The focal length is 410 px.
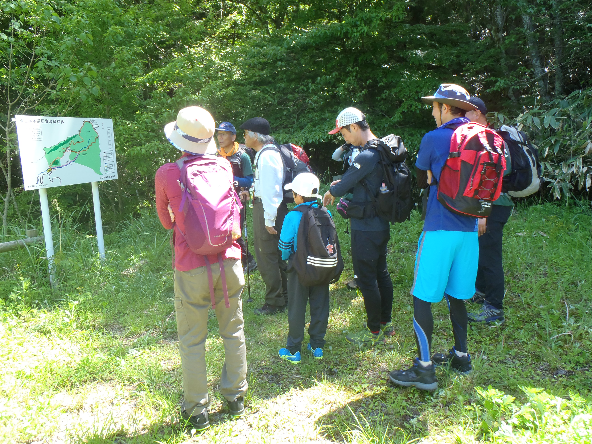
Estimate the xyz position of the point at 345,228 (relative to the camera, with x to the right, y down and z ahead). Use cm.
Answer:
(83, 10, 695)

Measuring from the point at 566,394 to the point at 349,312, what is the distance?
81.2 inches

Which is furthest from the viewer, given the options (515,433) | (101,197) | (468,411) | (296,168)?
(101,197)

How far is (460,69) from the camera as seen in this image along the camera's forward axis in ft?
26.2

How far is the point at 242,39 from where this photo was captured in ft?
30.9

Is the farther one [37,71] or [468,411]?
[37,71]

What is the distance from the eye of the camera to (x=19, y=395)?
306 centimetres

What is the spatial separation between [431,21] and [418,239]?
5653 mm

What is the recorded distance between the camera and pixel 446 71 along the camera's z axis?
25.5 ft

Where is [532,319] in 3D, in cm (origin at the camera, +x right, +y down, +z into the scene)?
(234, 96, 405)

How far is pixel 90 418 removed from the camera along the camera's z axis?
2896mm

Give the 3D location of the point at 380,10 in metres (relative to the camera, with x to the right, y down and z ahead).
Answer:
(1.51, -3.79, 7.34)

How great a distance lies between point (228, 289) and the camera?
8.98 ft

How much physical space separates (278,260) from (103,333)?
6.22ft

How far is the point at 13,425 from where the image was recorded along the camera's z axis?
272 centimetres

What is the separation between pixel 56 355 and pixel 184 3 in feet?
25.3

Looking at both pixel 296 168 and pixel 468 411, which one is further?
pixel 296 168

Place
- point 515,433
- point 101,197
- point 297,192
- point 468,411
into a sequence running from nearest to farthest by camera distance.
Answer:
point 515,433 < point 468,411 < point 297,192 < point 101,197

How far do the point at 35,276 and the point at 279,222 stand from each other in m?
3.08

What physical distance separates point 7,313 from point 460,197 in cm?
441

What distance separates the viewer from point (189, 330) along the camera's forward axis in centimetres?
262

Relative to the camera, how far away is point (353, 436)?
8.41 feet

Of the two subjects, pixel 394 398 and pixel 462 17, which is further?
pixel 462 17
